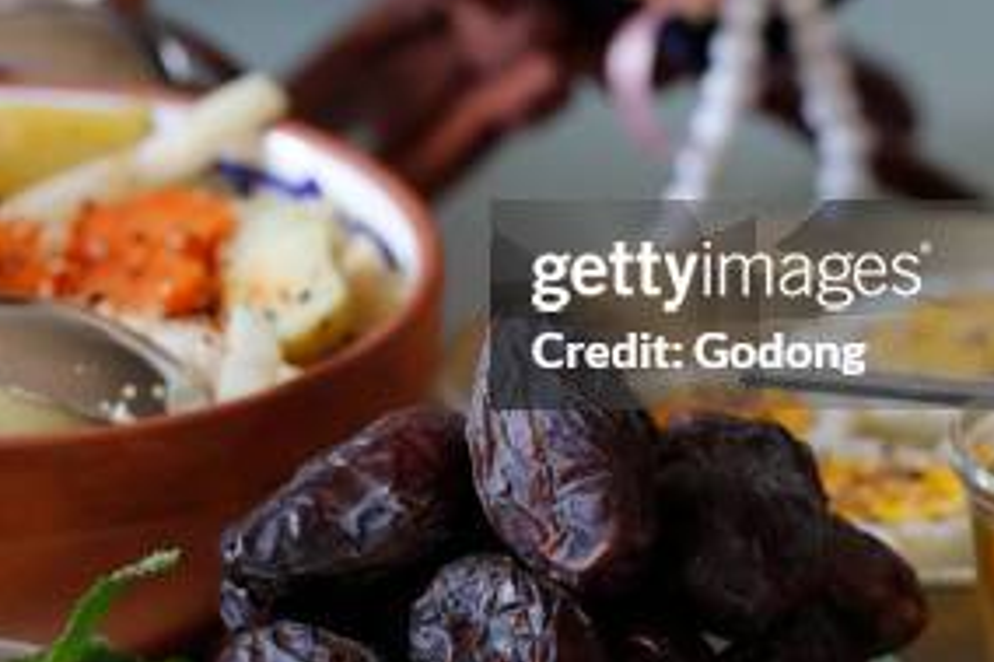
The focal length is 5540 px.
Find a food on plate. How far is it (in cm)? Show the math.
Pixel: (558, 642)
Endpoints: (229, 642), (922, 621)
Size in the image = √((922 − 229)² + (642 − 621)²) = 693 px
Actual size ≈ 11.9 cm
Distance from the camera = focal length × actual size / size in the image = 5540 × 11.9 / 693 = 95.1 cm
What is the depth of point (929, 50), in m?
1.62
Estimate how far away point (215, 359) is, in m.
1.08
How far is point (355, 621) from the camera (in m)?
0.96
